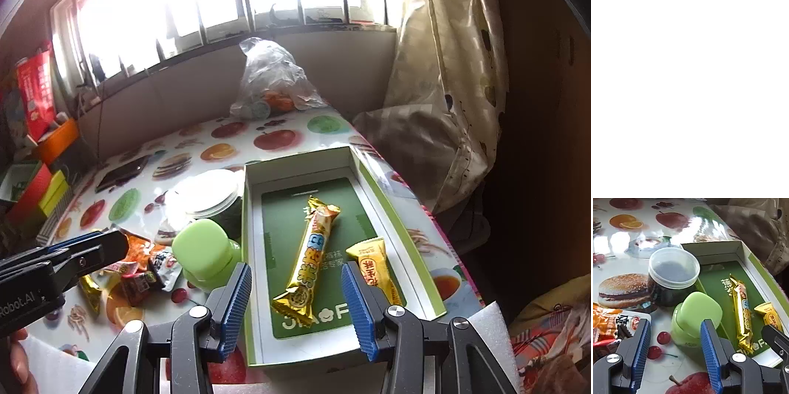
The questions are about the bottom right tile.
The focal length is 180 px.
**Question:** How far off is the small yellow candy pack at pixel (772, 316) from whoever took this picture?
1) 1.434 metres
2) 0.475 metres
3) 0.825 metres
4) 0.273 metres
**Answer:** 4

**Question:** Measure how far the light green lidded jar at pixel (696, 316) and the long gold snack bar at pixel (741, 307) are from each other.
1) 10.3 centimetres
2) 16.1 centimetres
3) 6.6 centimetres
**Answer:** 1

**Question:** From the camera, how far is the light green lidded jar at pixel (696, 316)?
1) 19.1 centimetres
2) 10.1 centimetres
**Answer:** 1

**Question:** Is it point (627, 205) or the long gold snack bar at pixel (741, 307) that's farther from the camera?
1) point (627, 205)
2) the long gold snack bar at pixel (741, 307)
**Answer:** 1

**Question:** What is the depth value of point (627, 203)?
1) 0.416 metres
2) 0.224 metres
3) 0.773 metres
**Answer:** 1

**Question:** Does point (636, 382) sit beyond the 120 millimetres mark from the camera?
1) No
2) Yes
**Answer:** 1

